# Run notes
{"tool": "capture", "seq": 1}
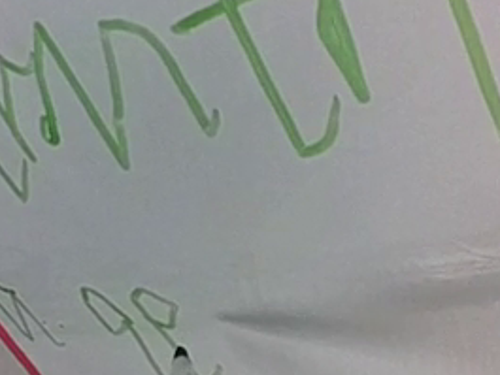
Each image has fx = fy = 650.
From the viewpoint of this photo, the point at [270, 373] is 0.173 metres away.
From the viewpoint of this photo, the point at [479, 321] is 0.129 metres away.
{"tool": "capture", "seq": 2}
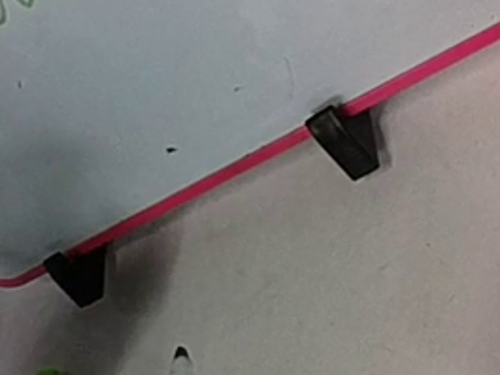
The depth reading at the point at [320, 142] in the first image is 0.117 metres.
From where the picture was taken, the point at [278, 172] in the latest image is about 0.286 metres away.
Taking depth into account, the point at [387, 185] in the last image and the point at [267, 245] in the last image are 0.059 metres apart.
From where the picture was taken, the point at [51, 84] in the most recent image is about 0.242 metres away.
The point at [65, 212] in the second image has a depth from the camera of 0.295 metres.
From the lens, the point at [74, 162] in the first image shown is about 0.149 metres away.
